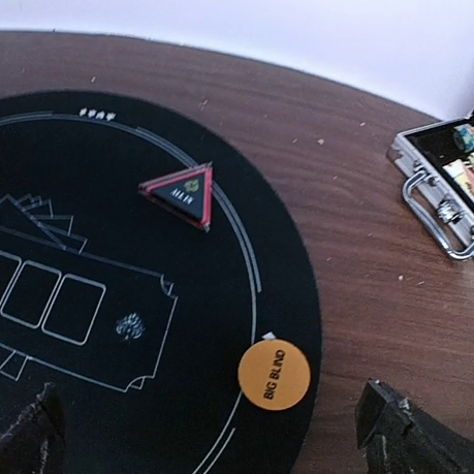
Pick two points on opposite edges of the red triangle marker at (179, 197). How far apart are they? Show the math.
Real span ≈ 5.3 cm
Edges: (147, 197), (211, 197)
Span in the image = 211 − 147 = 64 px
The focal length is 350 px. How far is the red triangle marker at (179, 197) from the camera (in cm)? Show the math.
Depth = focal length × real span ÷ span in the image = 350 × 5.3 ÷ 64 = 29.0 cm
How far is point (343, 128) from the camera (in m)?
0.390
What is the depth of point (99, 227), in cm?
26.5
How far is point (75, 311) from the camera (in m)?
0.223
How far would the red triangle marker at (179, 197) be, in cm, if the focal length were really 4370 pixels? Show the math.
Depth = focal length × real span ÷ span in the image = 4370 × 5.3 ÷ 64 = 361.9 cm
